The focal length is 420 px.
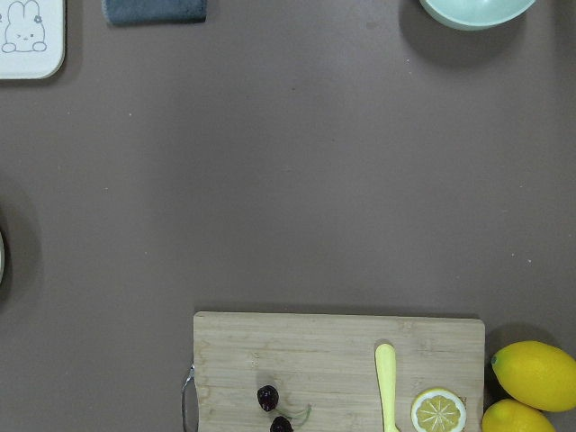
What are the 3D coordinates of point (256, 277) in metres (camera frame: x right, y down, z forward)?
(-0.039, 0.075, 0.494)

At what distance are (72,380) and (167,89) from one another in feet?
1.25

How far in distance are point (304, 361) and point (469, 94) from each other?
1.160 ft

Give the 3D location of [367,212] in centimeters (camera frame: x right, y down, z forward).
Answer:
(9.0, -0.2, 47.9)

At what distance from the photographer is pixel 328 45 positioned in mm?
477

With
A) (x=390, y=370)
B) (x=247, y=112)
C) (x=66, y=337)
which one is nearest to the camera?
(x=390, y=370)

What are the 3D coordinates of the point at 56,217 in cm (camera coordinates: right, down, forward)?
(-29.0, 0.3, 51.8)

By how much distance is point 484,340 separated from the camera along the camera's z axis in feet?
1.54

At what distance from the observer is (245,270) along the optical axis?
496mm

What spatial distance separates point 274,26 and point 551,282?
42.6 centimetres

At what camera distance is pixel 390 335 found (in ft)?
1.52

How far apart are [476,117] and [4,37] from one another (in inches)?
22.60

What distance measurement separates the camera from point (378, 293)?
481 millimetres

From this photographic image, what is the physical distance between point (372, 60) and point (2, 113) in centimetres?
46.0

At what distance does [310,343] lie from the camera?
18.68 inches

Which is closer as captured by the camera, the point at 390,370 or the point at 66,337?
the point at 390,370

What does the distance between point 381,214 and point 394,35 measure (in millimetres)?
203

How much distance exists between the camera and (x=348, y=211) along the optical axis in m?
0.48

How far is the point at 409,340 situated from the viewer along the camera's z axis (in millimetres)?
463

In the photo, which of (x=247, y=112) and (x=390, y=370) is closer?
(x=390, y=370)

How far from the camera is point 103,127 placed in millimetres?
508

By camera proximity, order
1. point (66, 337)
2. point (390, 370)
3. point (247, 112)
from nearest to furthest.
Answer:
point (390, 370), point (247, 112), point (66, 337)

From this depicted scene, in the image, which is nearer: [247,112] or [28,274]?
[247,112]
